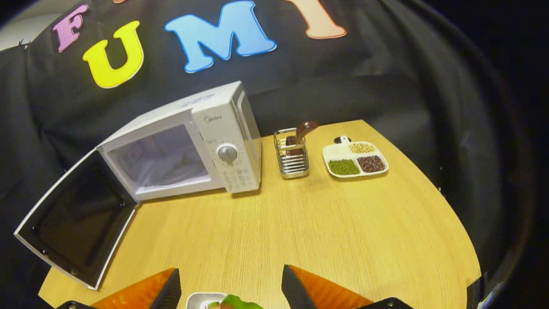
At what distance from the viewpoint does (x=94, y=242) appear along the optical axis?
0.882ft

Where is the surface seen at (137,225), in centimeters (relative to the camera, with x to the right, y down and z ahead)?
(-34.8, 20.0, 40.0)

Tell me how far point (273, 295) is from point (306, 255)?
3.65 inches

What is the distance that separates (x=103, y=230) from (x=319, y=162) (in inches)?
23.05

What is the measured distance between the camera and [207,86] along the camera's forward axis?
67.2 cm

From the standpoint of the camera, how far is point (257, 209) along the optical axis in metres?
0.409

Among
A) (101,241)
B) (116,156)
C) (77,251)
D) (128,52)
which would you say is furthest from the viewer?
(128,52)

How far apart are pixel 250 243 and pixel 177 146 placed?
0.324m

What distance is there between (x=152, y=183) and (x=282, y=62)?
2.068ft

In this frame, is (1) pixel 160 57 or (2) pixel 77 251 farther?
(1) pixel 160 57

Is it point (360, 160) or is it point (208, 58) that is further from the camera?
point (208, 58)

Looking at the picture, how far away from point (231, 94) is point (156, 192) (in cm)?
34.9

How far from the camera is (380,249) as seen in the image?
26.9 centimetres

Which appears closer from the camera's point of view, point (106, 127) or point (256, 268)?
point (256, 268)

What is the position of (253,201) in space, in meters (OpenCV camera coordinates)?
(-0.046, 0.118, 0.435)

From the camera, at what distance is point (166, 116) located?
37.0cm

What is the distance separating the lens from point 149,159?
477 mm

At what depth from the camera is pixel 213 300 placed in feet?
0.698

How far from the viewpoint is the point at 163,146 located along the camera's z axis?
46.3 cm

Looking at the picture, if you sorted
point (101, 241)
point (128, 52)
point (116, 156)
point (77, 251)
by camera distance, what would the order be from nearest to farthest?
1. point (77, 251)
2. point (101, 241)
3. point (116, 156)
4. point (128, 52)

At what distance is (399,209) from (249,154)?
0.338 meters

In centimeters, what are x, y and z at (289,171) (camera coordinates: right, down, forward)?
(3.7, 4.6, 48.3)

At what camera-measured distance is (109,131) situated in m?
0.665
